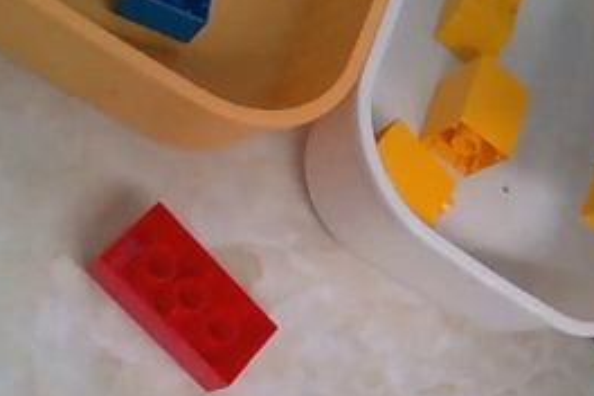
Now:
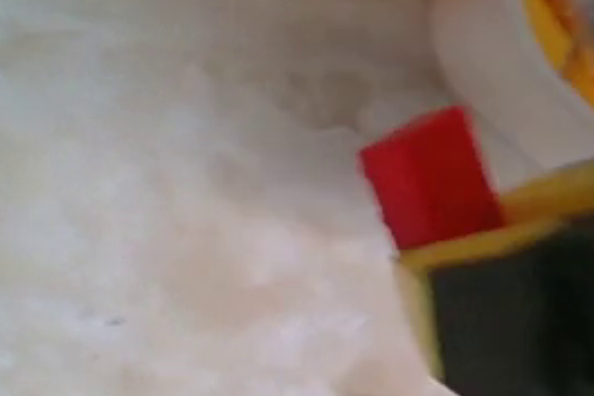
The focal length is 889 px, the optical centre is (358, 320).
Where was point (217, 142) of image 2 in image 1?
[92, 339]
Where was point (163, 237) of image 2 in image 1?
out of view
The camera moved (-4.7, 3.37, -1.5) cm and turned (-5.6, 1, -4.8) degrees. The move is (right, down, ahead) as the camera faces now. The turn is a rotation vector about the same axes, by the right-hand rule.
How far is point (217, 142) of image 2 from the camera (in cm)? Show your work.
In image 1: (92, 339)
Lens distortion: small
Corrected for the turn = (92, 339) rotated by (5.6, -1, 4.8) degrees = (77, 229)
Shift in x = 77 − 217 = -140 px
Pixels from centre = 77 − 358 = -281 px
Depth = (focal length × move right − pixels from centre × move ahead) / shift = (889 × (-4.7) − (-281) × (-1.5)) / (-140) = (-4178.3 − 421.5) / (-140) = -4599.8 / (-140) = 32.9 cm
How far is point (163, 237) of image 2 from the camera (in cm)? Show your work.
In image 1: out of view, so can't triangulate
Depth ≈ 31.5 cm
